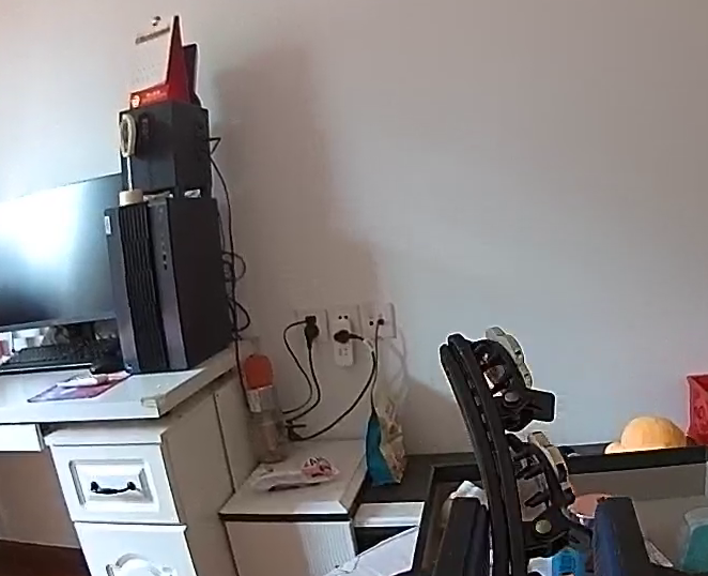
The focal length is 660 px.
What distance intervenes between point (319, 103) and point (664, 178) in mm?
860

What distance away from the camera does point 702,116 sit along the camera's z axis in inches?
54.98

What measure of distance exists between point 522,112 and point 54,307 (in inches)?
50.57

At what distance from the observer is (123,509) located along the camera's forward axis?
121.0 cm

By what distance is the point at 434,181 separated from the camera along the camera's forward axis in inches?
60.99

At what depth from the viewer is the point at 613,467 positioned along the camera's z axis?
0.573 metres

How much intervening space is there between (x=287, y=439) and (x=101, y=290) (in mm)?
607

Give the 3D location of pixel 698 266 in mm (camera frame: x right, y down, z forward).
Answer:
(820, -64, 1428)

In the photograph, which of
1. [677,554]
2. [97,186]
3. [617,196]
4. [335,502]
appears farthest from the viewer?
[97,186]

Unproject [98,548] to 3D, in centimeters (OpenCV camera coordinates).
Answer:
(-56.7, 51.5, 124.3)

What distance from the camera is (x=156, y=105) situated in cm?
139.0

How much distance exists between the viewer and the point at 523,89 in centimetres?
148.7

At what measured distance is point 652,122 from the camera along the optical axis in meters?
1.425

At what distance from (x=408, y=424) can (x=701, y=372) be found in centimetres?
74.7

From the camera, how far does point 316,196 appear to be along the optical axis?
5.291ft

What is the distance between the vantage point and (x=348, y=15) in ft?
5.125

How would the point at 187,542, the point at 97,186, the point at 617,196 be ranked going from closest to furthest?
the point at 187,542
the point at 617,196
the point at 97,186

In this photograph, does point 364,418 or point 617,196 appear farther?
point 364,418

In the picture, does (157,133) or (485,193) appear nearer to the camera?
(157,133)

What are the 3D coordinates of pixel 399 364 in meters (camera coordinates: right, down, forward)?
(0.110, 0.186, 1.607)

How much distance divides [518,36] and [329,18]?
1.540 feet

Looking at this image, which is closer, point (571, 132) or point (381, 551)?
point (381, 551)

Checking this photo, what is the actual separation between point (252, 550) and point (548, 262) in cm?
94.2
